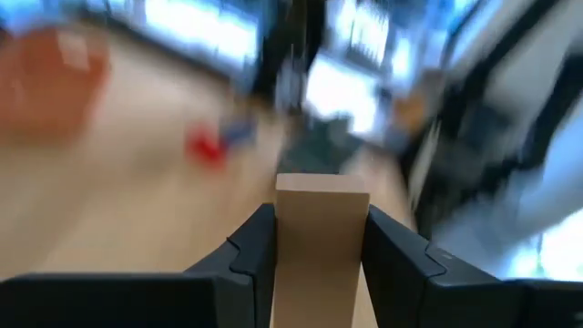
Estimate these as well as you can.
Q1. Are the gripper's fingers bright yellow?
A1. No, the gripper's fingers are black.

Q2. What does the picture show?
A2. A black gripper holds a pale beige block in front of a blurry wooden-looking surface with colorful objects and bright light behind it.

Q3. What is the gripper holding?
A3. A pale beige rectangular block.

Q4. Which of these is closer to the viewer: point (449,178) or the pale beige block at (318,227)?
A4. The pale beige block at (318,227), it seems.

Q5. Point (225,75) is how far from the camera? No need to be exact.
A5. Maybe 24 inches.

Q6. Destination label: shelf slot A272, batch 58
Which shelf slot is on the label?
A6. A272

